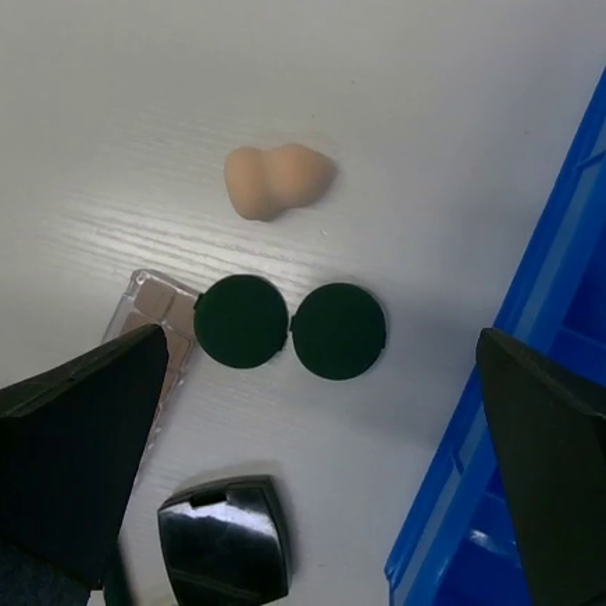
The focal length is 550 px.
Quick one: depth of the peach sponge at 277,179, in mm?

287 millimetres

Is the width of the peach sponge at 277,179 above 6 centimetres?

no

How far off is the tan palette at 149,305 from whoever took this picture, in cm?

30.8 centimetres

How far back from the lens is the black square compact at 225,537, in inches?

11.7 inches

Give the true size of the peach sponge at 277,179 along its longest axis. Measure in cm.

6.2 centimetres

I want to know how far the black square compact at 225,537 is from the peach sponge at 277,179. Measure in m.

0.196 metres

